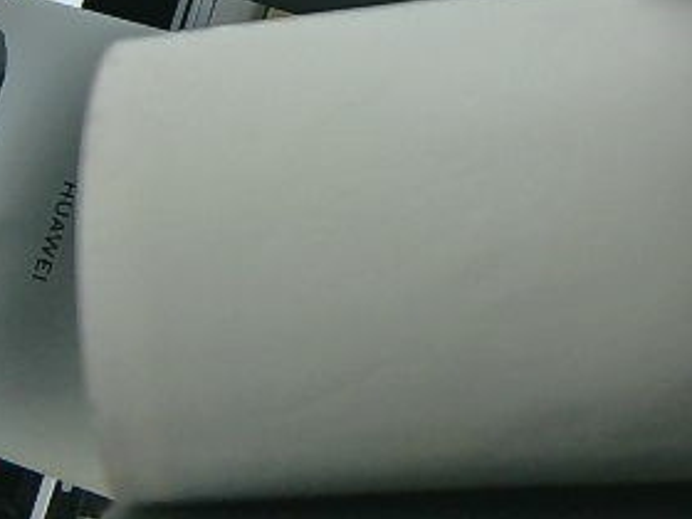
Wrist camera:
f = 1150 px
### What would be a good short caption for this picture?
Close-up of a pale, smooth object

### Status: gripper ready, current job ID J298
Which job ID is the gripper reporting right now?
The current job ID is J298.

### Measured from the camera, is point (11, 399) farther than point (448, 409)? Write 1 for yes and 0 for no.
1

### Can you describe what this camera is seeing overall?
A large, plain, pale grey-white object with a smooth, rounded look fills most of the view, very close to the camera. Behind it on the left is a light grey surface with dark lettering, and bits of dark background show at the corners. The picture is rather soft and blurry.

### From point (11, 399), how far is point (359, 245) in cm? No need to be exact.
~75 cm

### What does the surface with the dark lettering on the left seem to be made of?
Smooth plastic or painted metal

